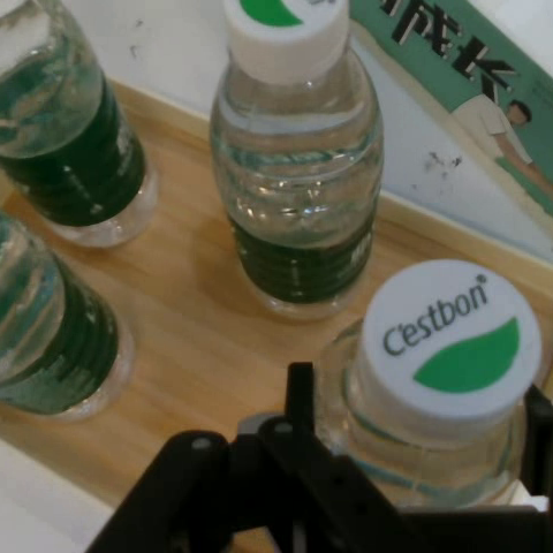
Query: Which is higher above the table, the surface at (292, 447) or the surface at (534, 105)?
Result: The surface at (292, 447)
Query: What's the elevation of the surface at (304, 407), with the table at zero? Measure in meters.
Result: 0.175 meters
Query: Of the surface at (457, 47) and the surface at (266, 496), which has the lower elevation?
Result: The surface at (457, 47)
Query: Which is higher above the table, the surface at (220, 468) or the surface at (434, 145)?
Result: The surface at (220, 468)
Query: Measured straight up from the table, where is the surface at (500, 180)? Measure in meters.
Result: 0.000 meters
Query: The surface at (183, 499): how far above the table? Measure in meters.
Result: 0.212 meters
